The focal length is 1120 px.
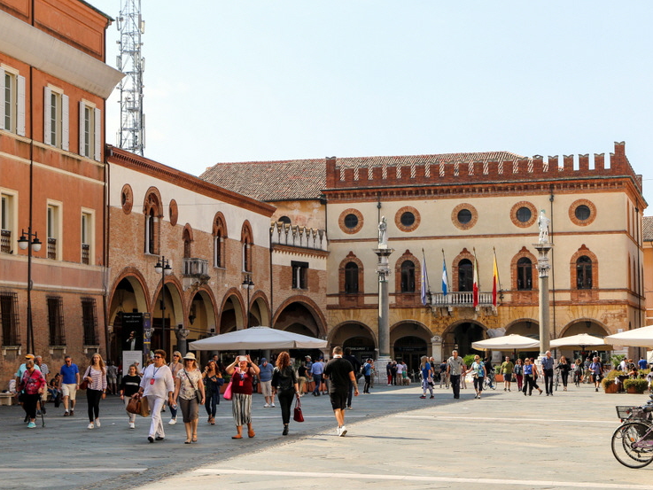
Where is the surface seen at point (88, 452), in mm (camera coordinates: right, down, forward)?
(-3376, 2938, 15979)

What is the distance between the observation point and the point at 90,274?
36040 millimetres

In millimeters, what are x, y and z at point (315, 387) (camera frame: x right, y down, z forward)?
(-336, 4539, 35664)

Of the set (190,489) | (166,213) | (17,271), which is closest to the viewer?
(190,489)

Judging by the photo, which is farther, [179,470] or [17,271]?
[17,271]

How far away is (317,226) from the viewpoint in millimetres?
60090

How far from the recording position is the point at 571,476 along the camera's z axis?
41.6 feet

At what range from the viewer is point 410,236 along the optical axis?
2323 inches

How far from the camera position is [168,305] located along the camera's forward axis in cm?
4258

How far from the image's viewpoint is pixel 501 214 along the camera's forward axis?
5767cm

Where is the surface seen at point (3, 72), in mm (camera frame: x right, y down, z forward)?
(-9061, -4857, 31645)

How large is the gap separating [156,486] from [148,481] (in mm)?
431

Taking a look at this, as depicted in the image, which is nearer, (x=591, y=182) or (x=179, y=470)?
(x=179, y=470)

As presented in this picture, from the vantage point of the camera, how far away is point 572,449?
52.1ft

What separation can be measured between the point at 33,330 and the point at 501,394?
48.4 feet

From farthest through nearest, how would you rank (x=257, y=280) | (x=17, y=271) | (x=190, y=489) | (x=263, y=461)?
1. (x=257, y=280)
2. (x=17, y=271)
3. (x=263, y=461)
4. (x=190, y=489)

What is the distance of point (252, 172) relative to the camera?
64537 mm

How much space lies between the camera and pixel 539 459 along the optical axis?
47.7 feet

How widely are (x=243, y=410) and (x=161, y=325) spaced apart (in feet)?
78.6

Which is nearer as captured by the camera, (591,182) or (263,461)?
(263,461)

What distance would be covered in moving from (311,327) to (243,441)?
40.8 metres

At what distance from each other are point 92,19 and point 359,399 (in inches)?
601

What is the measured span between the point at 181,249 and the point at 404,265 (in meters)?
18.8
